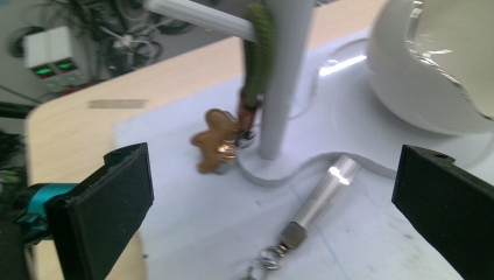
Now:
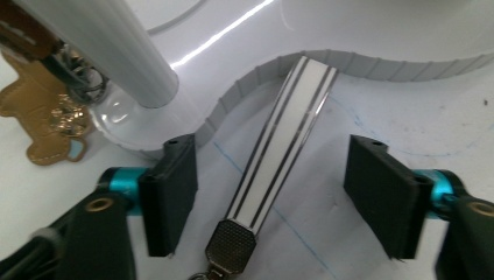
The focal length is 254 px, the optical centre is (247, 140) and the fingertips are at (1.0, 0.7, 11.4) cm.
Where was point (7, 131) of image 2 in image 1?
[183, 151]
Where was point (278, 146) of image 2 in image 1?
[326, 193]
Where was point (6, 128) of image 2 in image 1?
[183, 149]
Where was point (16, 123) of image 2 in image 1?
[198, 149]
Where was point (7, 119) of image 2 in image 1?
[192, 146]
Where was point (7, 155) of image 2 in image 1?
[183, 164]
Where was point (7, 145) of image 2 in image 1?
[184, 158]
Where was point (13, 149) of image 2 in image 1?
[187, 161]
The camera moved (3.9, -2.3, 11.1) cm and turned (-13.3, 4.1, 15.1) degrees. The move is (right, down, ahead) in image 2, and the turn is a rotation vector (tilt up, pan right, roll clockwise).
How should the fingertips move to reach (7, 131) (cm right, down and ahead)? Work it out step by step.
Match in image 1: (183, 151)
Lens distortion: small
Without the rotation = (183, 151) rotated by (13.3, -4.1, -15.1) degrees = (160, 111)
Parallax in x = 160 - 7 = 153 px
Pixels from centre = 160 - 247 = -87 px
Depth = (focal length × move right - pixels from centre × move ahead) / parallax = (254 × 3.9 - (-87) × 11.1) / 153 = (990.6 - (-965.7)) / 153 = 1956.3 / 153 = 12.8 cm
Right of the camera = (x - centre x) × depth / focal length = (7 - 247) × 12.8 / 254 = -12.1 cm
Down from the camera = (y - centre y) × depth / focal length = (131 - 140) × 12.8 / 254 = -0.5 cm
Offset = (right, down, depth) - fingertips = (-12.1, -0.5, 12.8) - (1.0, 0.7, 11.4) = (-13.1, -1.2, 1.4) cm
Is that point where the fingertips would close? no
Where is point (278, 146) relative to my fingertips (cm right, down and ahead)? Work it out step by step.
Match in image 1: (326, 193)
Lens distortion: small
Without the rotation = (326, 193) rotated by (13.3, -4.1, -15.1) degrees = (309, 114)
Parallax in y = 114 - 146 = -32 px
Pixels from centre = 114 - 140 = -26 px
Depth = (focal length × move down - pixels from centre × move ahead) / parallax = (254 × (-2.3) - (-26) × 11.1) / (-32) = (-584.2 - (-288.6)) / (-32) = -295.6 / (-32) = 9.2 cm
Right of the camera = (x - centre x) × depth / focal length = (278 - 247) × 9.2 / 254 = 1.1 cm
Down from the camera = (y - centre y) × depth / focal length = (146 - 140) × 9.2 / 254 = 0.2 cm
Offset = (right, down, depth) - fingertips = (1.1, 0.2, 9.2) - (1.0, 0.7, 11.4) = (0.1, -0.5, -2.2) cm
Is that point where the fingertips would close? maybe
